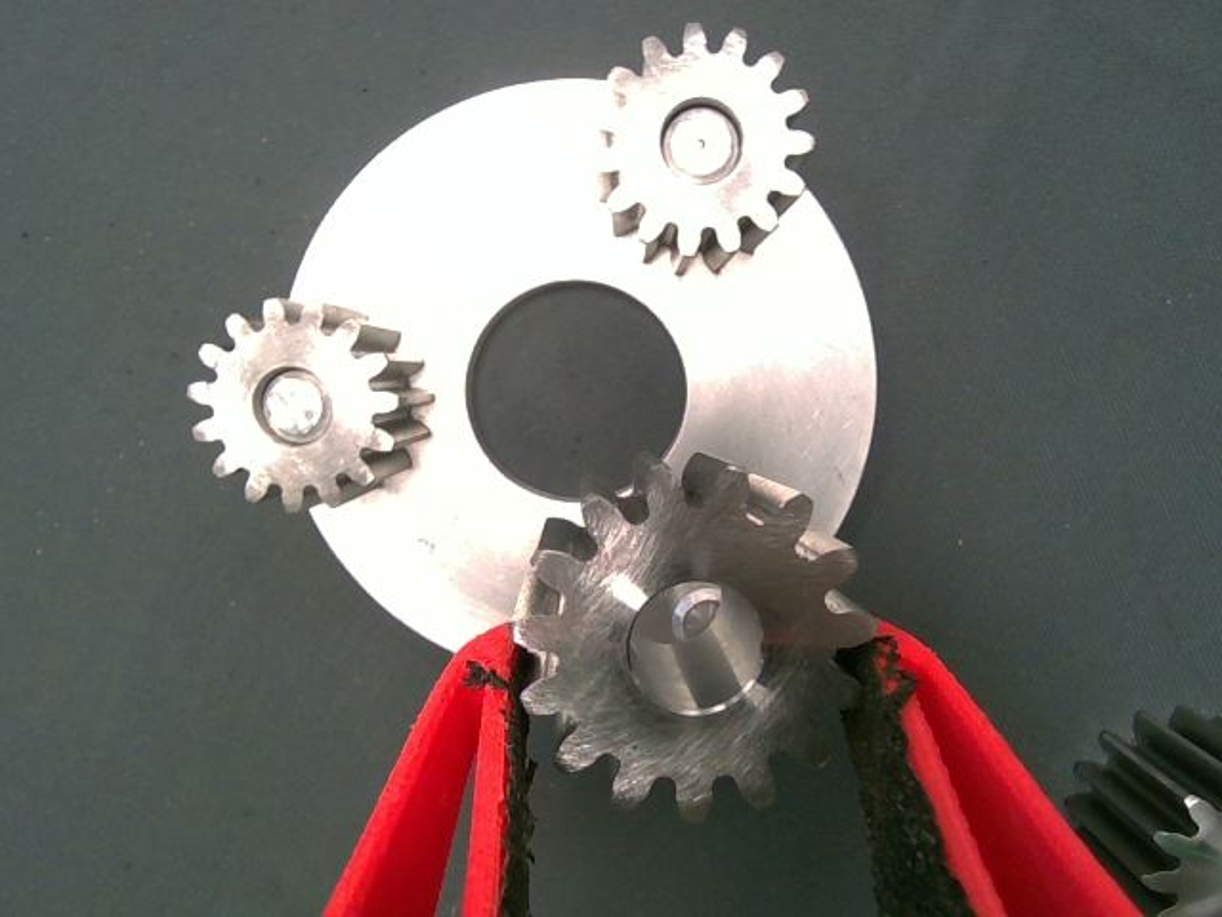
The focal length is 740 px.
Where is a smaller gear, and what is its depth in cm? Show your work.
Pixel: (688, 654)
Edge pixels: (632, 803), (749, 474)
Span in pixels = √((749 − 632)² + (803 − 474)²) = 349 px
Real span ≈ 4.0 cm
Depth = focal length × real span ÷ span in pixels = 740 × 4.0 ÷ 349 = 8.5 cm
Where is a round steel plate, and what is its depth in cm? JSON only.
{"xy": [764, 362], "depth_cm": 16.7}
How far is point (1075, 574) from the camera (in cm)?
18.0
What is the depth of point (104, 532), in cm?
17.7
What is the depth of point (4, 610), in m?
0.180
